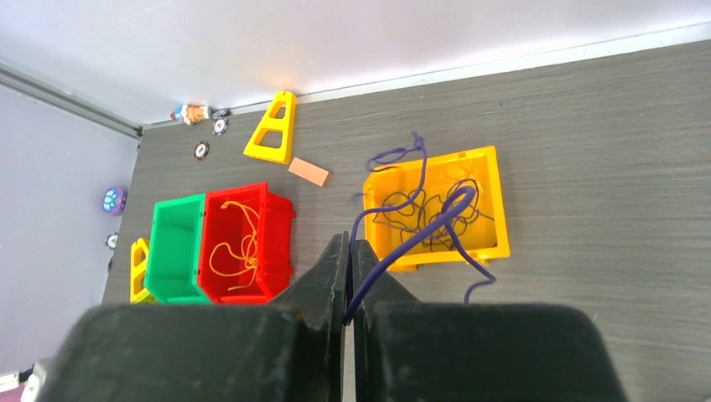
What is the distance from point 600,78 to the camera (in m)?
0.429

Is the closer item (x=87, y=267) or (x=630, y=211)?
(x=630, y=211)

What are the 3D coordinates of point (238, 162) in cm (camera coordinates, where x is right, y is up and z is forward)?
(-21.9, 7.2, 66.6)

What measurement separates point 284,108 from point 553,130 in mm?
430

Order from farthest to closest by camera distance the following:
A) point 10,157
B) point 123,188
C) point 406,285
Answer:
point 123,188 → point 10,157 → point 406,285

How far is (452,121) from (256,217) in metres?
0.340

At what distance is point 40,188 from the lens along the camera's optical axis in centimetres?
71.2

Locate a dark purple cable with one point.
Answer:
[402, 249]

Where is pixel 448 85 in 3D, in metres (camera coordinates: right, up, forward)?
(0.129, 0.168, 0.516)

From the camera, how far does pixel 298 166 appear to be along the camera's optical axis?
0.584 meters

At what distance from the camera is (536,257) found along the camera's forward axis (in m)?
0.414

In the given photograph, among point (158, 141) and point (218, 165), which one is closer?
point (218, 165)

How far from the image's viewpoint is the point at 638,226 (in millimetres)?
378

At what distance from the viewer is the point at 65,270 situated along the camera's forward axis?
748 mm

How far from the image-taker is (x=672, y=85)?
395mm

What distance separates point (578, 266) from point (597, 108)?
18.8 cm

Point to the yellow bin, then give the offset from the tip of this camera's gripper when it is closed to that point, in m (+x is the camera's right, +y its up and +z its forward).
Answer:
[499,201], offset (0.149, 0.018, 0.223)

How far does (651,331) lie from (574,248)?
0.101 meters

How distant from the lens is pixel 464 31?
453 mm
